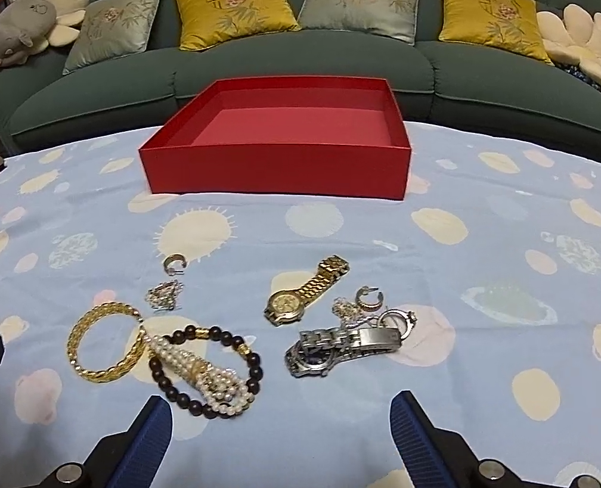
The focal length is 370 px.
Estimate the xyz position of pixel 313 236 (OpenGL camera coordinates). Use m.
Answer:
(0.010, 0.006, -0.275)

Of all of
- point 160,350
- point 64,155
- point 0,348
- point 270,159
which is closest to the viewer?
point 0,348

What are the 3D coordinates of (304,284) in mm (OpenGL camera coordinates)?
(3, -26, -237)

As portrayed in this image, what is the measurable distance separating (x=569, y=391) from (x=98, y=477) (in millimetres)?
235

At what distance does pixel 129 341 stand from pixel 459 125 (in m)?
0.981

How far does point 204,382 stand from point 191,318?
0.184 feet

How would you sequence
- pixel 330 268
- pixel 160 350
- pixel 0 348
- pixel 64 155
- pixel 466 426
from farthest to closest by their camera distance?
pixel 64 155 → pixel 330 268 → pixel 160 350 → pixel 466 426 → pixel 0 348

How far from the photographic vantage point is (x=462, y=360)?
0.188 m

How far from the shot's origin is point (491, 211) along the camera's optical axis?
0.299m

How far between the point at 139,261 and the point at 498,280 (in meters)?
0.267

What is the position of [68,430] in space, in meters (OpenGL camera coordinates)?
(-0.130, -0.100, -0.156)

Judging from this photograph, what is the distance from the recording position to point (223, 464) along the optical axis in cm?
14.8

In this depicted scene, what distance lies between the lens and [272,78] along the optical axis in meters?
0.478

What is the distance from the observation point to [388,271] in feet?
0.803

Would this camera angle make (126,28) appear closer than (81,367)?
No

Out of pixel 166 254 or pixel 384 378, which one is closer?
pixel 384 378

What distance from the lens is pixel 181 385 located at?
181mm

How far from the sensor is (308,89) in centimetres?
48.1

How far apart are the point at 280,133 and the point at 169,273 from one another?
24.8 cm

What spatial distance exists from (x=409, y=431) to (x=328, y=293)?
13.6 centimetres

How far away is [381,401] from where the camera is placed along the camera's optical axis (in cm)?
17.2

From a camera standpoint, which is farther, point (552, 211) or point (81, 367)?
point (552, 211)

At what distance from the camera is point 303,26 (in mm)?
1177
